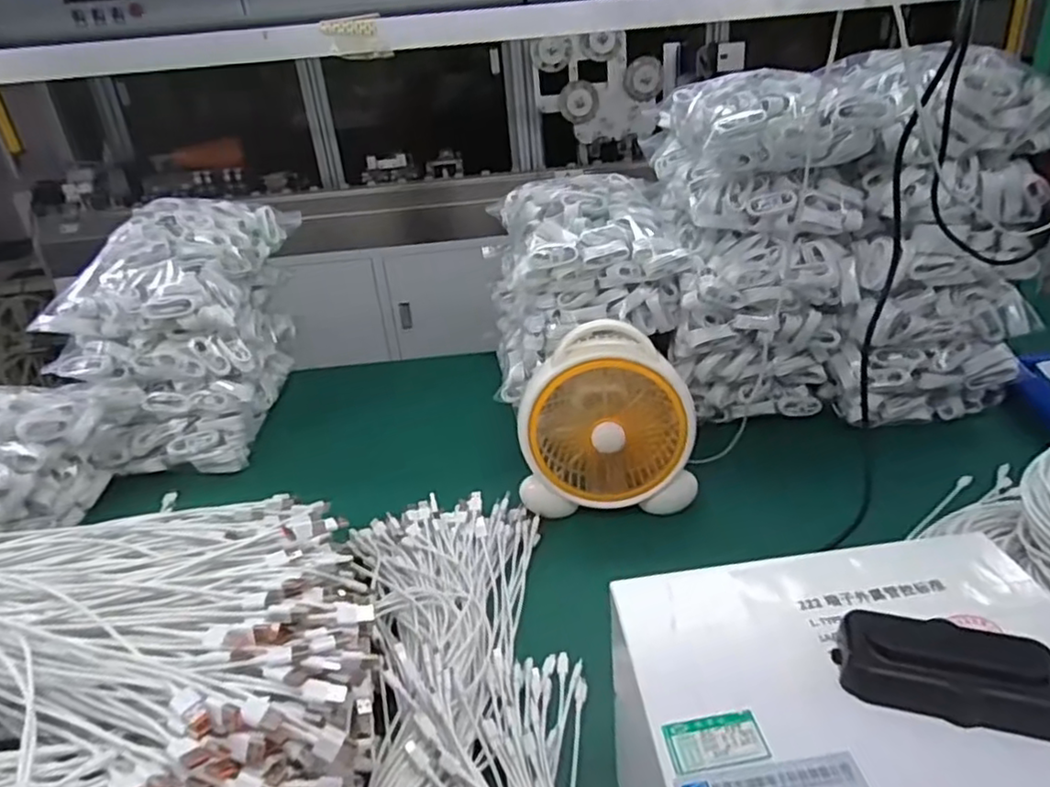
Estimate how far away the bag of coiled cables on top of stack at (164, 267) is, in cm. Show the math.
Edge pixels: (28, 327), (299, 214)
Actual size ≈ 44.8 cm
Size in the image = √((299 − 28)² + (327 − 214)²) = 294 px
Focal length ≈ 640 px
Distance from the camera = focal length × actual size ÷ size in the image = 640 × 44.8 ÷ 294 = 97.5 cm
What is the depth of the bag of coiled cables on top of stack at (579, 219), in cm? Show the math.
Edge pixels: (506, 251), (687, 252)
Actual size ≈ 27.6 cm
Size in the image = √((687 − 506)² + (252 − 251)²) = 181 px
Distance from the camera = focal length × actual size ÷ size in the image = 640 × 27.6 ÷ 181 = 97.6 cm
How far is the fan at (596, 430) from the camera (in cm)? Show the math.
Edge pixels: (607, 319), (607, 510)
Actual size ≈ 24.2 cm
Size in the image = 510 − 319 = 191 px
Distance from the camera = focal length × actual size ÷ size in the image = 640 × 24.2 ÷ 191 = 81.1 cm
